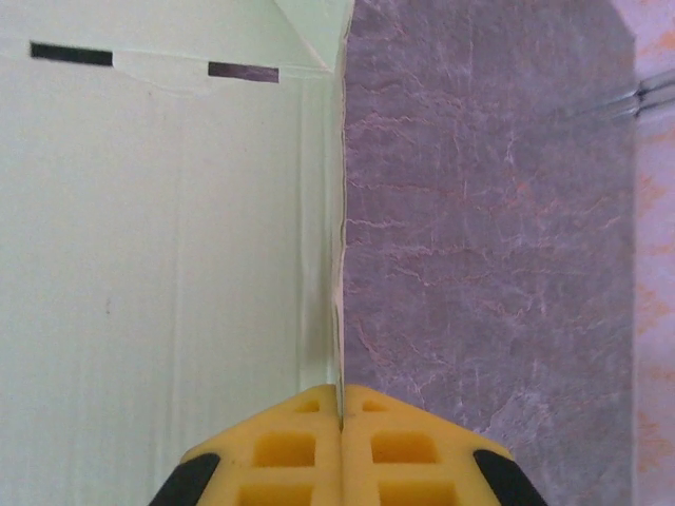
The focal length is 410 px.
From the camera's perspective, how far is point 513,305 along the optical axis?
255 mm

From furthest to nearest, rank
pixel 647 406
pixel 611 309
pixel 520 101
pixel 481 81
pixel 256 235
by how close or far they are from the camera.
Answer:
pixel 647 406 → pixel 611 309 → pixel 520 101 → pixel 481 81 → pixel 256 235

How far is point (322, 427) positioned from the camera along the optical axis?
72 mm

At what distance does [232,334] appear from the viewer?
0.419ft

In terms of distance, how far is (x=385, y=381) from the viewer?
0.610 ft

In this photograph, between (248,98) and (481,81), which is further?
(481,81)

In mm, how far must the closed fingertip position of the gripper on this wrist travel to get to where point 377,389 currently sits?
94

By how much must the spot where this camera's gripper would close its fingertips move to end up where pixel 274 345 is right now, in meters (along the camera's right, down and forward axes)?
(-0.022, -0.004, 0.040)

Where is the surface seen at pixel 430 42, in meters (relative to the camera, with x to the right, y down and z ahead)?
(0.049, -0.115, 0.227)

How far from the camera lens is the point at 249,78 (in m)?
0.139

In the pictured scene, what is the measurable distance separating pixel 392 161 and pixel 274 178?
0.262ft

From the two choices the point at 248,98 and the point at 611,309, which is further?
the point at 611,309

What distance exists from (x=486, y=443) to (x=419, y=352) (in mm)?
136

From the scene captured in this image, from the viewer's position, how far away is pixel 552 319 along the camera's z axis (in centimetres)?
28.3

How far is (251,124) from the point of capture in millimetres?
138

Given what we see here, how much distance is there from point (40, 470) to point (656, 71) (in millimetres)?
655

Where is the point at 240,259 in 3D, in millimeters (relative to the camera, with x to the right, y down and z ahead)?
(-32, 3, 131)

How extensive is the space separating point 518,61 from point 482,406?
23.0 cm

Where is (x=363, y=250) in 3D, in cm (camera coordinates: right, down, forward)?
(1.0, 0.0, 18.4)

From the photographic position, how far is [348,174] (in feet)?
0.598

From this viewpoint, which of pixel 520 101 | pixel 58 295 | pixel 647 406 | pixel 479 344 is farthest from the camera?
pixel 647 406

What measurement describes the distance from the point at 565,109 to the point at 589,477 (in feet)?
0.916

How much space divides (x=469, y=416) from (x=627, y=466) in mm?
225

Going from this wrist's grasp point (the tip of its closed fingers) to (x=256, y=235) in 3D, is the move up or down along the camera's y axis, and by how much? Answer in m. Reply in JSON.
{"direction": "up", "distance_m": 0.040}

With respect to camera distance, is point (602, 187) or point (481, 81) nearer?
point (481, 81)

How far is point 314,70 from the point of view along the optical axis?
0.492ft

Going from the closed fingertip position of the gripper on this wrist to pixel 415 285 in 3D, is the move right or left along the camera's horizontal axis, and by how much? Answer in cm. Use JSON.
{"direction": "right", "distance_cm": 3.6}
